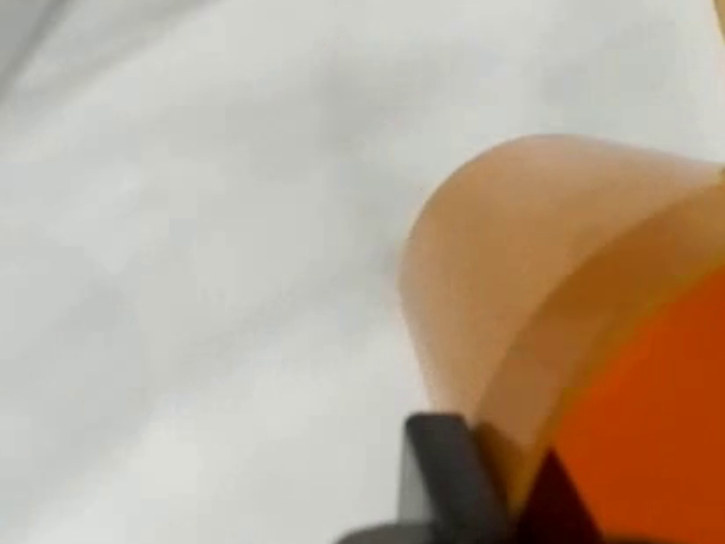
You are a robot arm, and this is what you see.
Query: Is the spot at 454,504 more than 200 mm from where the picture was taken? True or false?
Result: False.
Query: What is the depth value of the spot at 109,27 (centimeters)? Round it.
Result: 34 cm.
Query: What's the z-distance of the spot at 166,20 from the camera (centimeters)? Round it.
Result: 34 cm.
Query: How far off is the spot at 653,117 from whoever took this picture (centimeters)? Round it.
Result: 36 cm.
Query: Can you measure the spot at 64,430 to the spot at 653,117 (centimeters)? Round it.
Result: 19 cm.
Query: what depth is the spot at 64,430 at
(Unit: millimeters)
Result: 362 mm.
